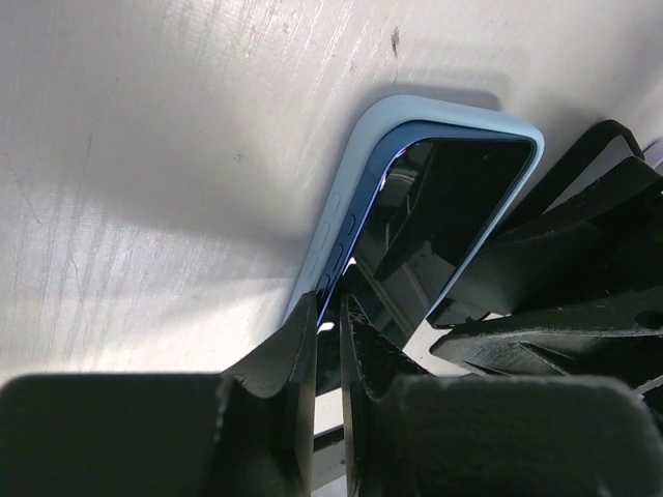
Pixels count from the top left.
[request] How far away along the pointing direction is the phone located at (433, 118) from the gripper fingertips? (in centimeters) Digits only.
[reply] 2.1
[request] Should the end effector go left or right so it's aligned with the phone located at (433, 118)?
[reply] right
